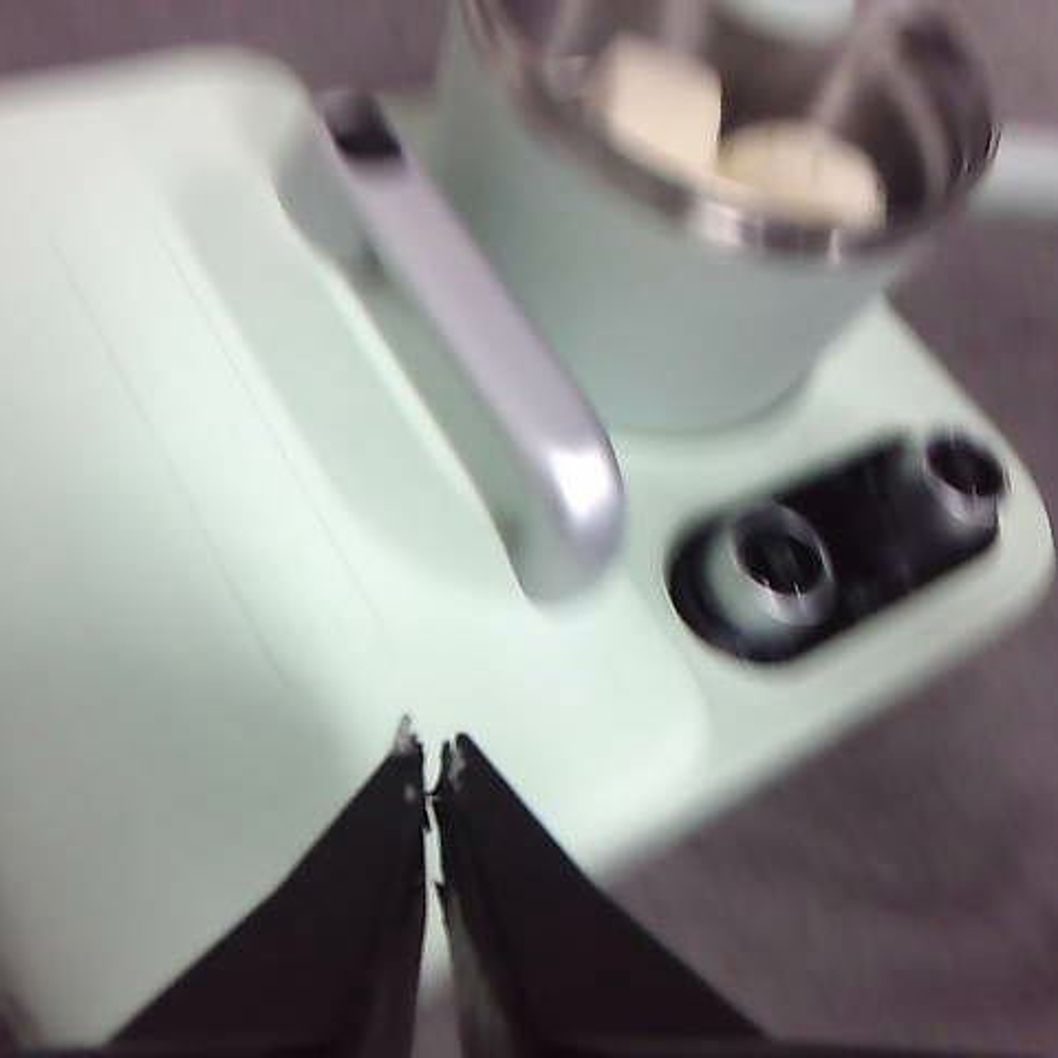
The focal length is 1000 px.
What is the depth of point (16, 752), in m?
0.202
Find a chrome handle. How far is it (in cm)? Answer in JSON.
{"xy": [530, 439], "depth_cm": 22.4}
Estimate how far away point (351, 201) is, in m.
0.253
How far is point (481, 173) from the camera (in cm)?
28.1
